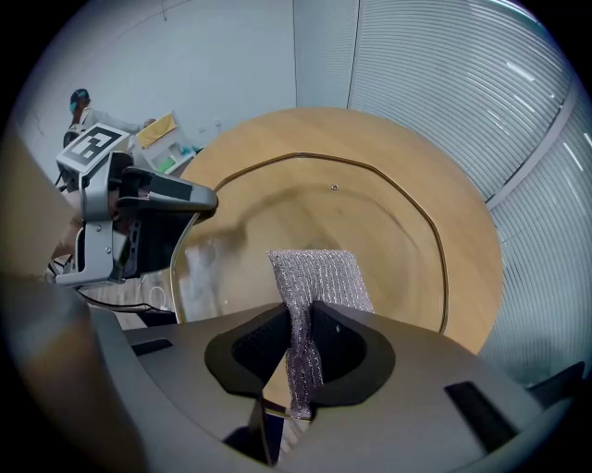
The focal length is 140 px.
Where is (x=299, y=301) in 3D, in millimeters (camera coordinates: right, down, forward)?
(-1, 50, 100)

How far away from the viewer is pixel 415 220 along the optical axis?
21.6cm

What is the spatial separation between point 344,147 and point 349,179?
0.451ft

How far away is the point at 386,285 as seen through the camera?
17.0 centimetres

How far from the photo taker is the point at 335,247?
0.198m

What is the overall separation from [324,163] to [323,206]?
0.128m

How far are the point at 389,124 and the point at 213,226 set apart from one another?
2.505 ft

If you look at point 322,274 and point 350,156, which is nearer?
point 322,274

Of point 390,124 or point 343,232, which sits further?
point 390,124

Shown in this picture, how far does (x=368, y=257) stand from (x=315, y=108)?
28.10 inches

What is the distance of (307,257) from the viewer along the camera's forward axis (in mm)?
116

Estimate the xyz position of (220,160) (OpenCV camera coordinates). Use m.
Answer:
(-0.217, -0.204, 0.321)

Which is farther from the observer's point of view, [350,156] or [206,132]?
[206,132]

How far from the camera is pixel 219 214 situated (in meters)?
0.230

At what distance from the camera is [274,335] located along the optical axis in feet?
0.259

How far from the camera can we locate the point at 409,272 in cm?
17.6

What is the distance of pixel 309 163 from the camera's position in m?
0.289
